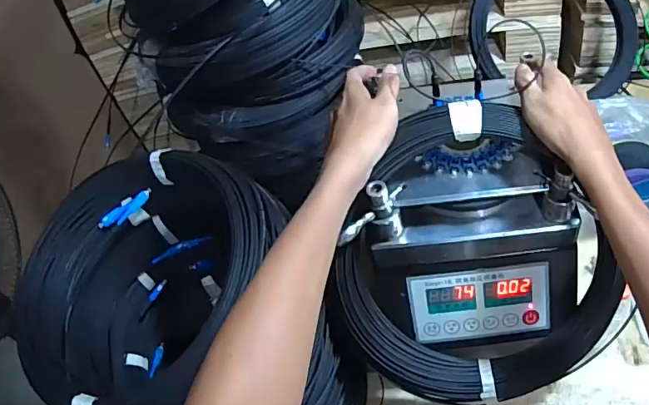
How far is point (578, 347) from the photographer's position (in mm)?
463

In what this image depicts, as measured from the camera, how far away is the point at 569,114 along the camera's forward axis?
39.9 centimetres

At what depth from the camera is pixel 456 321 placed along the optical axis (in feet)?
1.765

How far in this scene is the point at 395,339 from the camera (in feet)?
1.709

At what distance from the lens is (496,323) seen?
1.742ft

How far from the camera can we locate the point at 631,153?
64.2cm

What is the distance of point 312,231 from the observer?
387mm

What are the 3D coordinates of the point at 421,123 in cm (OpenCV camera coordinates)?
(8.9, -7.4, 46.8)

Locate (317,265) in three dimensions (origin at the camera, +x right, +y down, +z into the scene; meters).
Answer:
(-0.006, 0.047, 0.384)

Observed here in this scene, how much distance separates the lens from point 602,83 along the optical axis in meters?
0.797

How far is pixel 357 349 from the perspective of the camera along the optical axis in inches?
21.65
